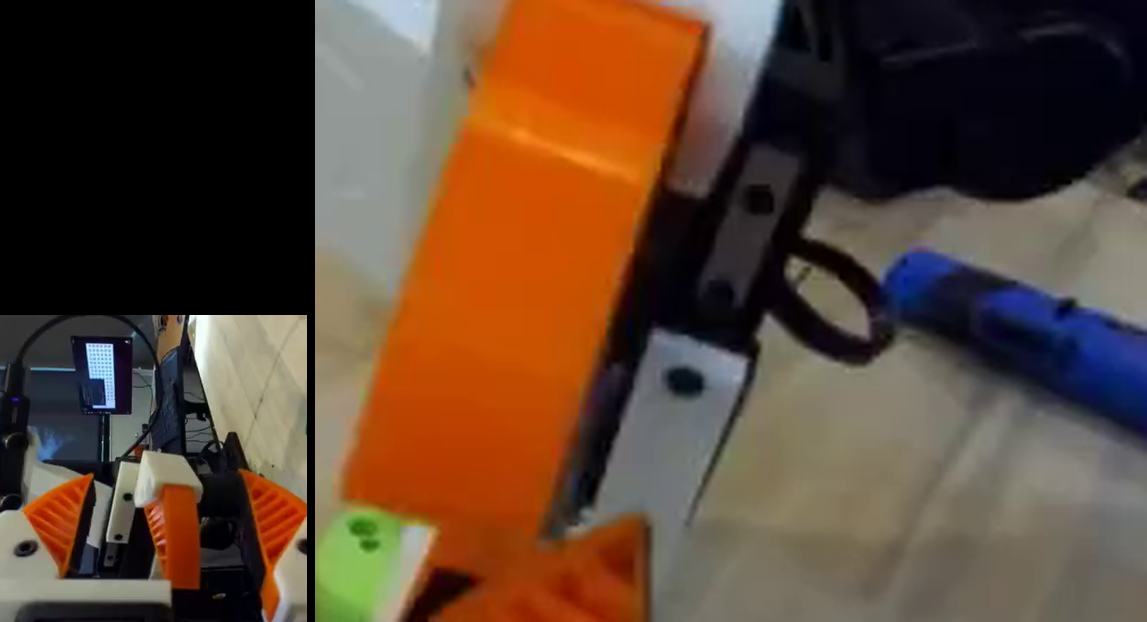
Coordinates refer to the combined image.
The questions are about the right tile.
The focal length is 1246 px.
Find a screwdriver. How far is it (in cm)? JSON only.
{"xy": [1090, 353], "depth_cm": 60.1}
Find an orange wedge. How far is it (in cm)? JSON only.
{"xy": [542, 251], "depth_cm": 11.2}
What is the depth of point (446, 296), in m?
0.112
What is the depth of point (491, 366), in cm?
11.3
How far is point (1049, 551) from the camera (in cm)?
51.0
